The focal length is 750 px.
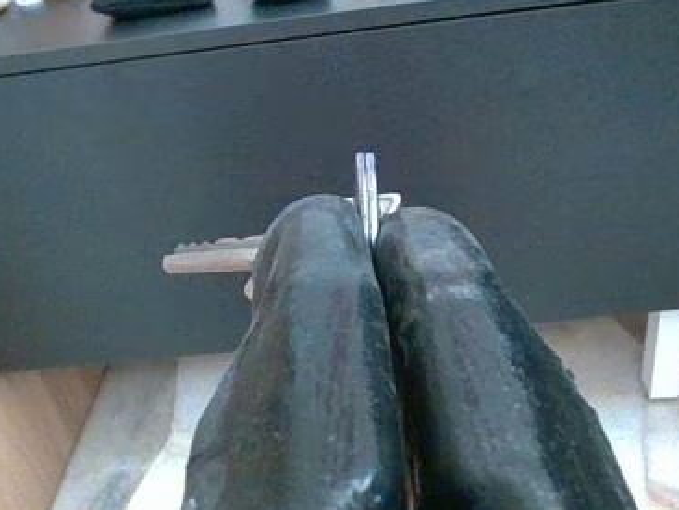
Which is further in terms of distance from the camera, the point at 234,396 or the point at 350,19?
the point at 350,19

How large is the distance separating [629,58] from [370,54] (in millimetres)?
220

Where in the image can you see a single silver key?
[215, 259]

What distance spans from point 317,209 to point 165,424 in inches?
40.38

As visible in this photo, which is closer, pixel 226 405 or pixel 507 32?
pixel 226 405

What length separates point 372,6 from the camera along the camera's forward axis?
606 millimetres

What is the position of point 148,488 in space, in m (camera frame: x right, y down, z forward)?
(-0.242, 0.296, 0.961)

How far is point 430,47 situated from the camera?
62.1cm

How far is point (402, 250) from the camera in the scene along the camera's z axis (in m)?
0.081

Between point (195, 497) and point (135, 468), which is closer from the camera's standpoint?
point (195, 497)

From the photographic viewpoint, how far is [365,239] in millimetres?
86

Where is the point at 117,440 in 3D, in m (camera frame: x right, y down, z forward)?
(-0.307, 0.255, 1.042)

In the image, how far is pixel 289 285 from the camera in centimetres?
7.0

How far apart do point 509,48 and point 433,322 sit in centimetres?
59.7

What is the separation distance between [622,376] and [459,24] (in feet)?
1.947

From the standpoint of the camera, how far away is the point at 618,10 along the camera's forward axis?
0.600 meters

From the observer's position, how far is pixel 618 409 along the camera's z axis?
3.131ft

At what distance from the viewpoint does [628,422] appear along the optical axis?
93.6 cm
